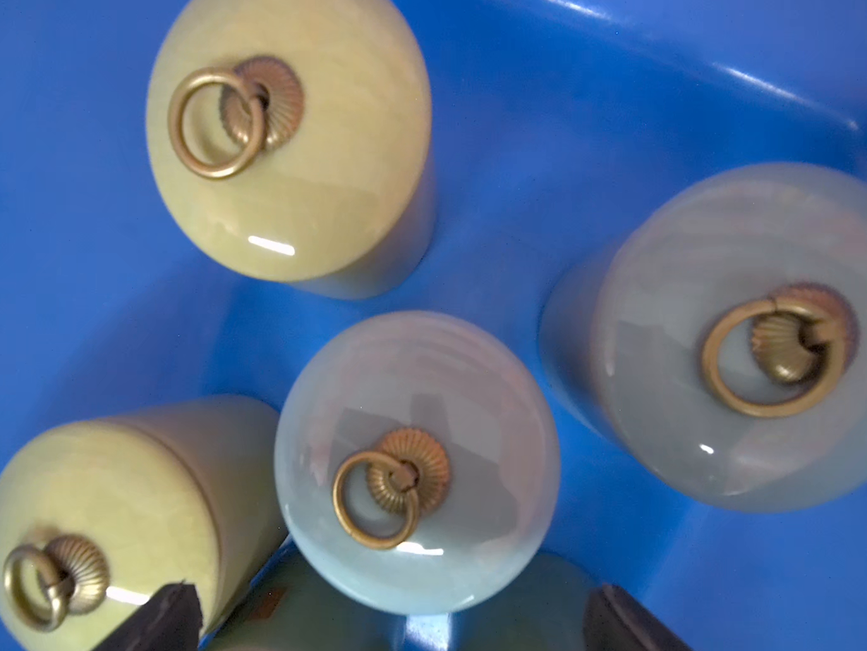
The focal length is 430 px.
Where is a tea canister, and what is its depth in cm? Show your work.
Pixel: (287, 99)
Edge pixels: (148, 144), (430, 144)
Apparent span = 430 - 148 = 282 px
True span ≈ 7.9 cm
Depth = focal length × true span / apparent span = 430 × 7.9 / 282 = 12.0 cm
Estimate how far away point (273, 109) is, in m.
0.111
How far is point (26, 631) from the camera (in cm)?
13.5
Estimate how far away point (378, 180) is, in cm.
11.6
